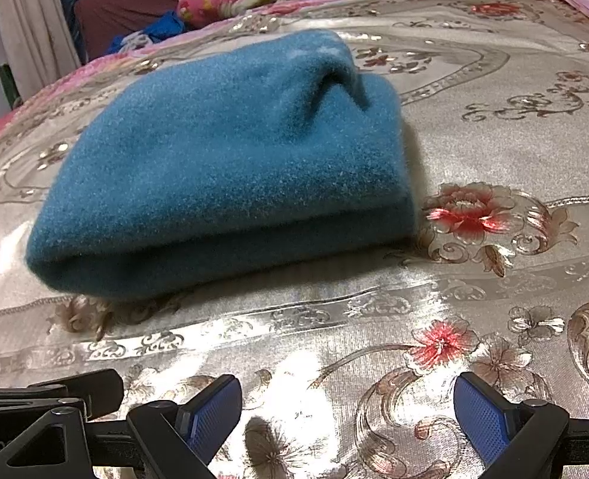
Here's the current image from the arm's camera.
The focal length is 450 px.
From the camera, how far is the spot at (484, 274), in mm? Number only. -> 194
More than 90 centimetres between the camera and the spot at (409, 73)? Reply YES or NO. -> NO.
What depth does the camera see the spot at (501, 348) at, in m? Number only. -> 0.161
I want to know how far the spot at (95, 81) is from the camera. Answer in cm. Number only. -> 92.8
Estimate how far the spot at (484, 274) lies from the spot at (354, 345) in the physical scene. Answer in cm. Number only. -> 7.0
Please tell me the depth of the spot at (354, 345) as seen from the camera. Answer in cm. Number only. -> 18.1
